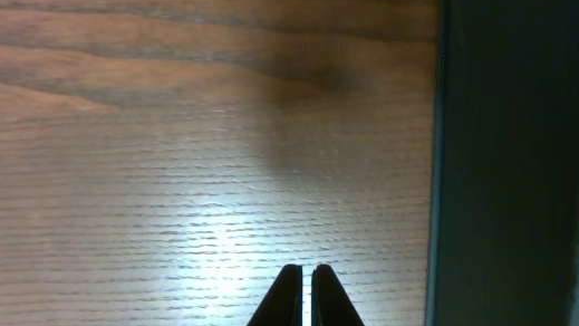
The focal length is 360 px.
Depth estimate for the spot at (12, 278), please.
About 0.167 metres.

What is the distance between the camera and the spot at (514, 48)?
About 0.141 metres from the camera.

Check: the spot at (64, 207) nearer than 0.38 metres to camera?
yes

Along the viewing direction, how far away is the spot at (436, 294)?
It's roughly 0.162 metres from the lens.

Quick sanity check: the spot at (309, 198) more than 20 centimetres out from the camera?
no

